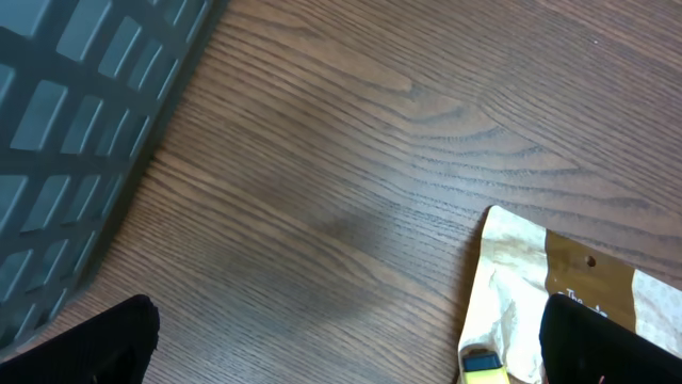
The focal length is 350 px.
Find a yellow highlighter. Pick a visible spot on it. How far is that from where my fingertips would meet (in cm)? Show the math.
Where the fingertips would meet: pixel (339, 315), depth: about 9.5 cm
Yellow highlighter: pixel (486, 361), depth: about 21.1 cm
Ahead = object depth - fingertip depth = 21.1 - 9.5 = 11.6 cm
Right of the fingertips: about 8.9 cm
Down from the fingertips: about 7.0 cm
Straight-line distance = sqrt(ahead^2 + right^2 + down^2) = sqrt(11.6^2 + 8.9^2 + 7.0^2) = 16.2 cm
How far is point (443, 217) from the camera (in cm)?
24.0
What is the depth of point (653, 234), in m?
0.241
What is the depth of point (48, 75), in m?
0.118
